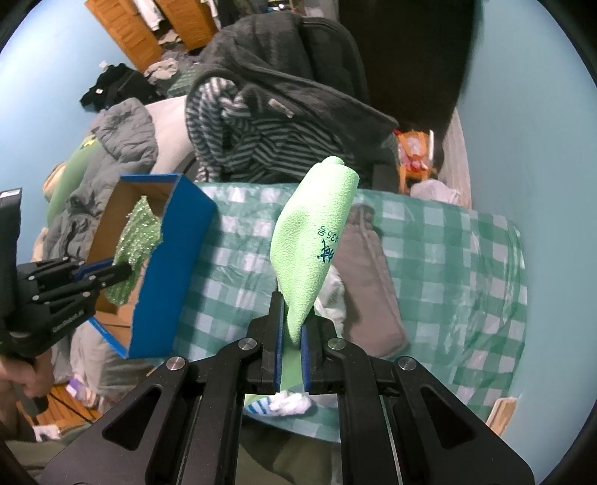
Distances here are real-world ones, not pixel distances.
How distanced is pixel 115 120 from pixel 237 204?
50.31 inches

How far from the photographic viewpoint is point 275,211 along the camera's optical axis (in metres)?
0.386

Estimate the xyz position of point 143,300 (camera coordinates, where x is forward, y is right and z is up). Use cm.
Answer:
(27.9, -21.2, -8.7)

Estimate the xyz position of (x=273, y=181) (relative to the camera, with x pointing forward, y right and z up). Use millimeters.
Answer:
(674, -47, 180)

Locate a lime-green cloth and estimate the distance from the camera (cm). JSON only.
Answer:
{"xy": [313, 246], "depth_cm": 10.3}

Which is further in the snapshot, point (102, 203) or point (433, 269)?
point (102, 203)

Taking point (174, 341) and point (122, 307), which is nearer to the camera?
point (174, 341)

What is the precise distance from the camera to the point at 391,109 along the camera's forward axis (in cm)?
87.0

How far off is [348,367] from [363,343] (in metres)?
0.230

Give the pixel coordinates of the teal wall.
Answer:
[522, 111]

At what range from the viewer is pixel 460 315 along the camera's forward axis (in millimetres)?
254

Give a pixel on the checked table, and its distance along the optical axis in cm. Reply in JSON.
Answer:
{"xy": [447, 261], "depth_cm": 28.7}

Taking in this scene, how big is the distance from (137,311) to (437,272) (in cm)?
44.2

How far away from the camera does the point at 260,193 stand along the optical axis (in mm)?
406

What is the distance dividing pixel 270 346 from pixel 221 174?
623mm

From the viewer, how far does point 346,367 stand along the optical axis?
0.217 feet

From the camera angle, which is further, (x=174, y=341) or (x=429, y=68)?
(x=429, y=68)

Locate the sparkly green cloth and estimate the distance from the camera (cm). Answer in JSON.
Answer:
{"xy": [136, 238], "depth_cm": 18.6}

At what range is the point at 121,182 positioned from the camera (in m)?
0.404

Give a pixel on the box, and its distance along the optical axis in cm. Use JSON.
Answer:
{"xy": [168, 269], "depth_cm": 32.8}

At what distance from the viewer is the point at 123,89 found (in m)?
1.203

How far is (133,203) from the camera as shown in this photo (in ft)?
1.464
